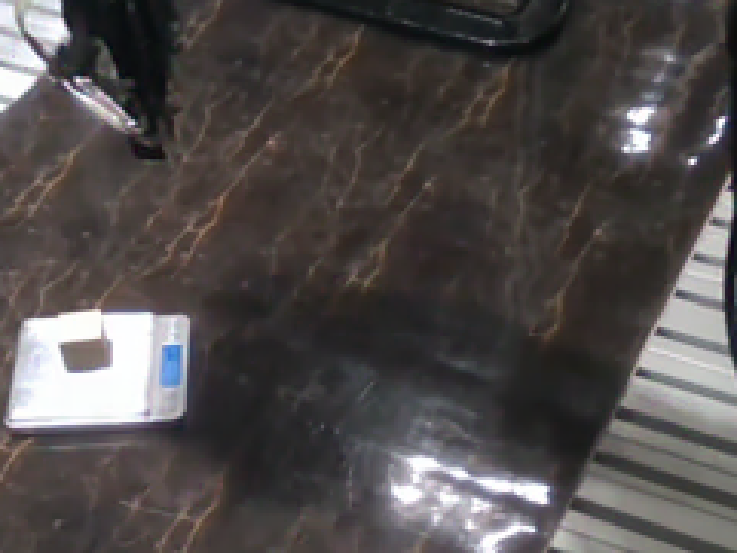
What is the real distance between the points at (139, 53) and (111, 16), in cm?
2.9
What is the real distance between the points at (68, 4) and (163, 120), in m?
0.111
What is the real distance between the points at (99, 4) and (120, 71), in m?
0.049
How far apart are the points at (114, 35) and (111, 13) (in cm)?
1.2
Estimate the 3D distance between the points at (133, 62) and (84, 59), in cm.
4.4
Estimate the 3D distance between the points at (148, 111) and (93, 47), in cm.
5.7
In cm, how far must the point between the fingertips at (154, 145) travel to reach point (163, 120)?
1.7
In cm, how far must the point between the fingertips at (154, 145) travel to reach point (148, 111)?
3.6
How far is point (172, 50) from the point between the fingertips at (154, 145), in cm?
5.7
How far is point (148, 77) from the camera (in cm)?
82.6
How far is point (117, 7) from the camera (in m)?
0.764
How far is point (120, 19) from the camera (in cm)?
76.7
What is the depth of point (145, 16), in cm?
79.4
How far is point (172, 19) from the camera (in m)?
0.828
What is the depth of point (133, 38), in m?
0.778
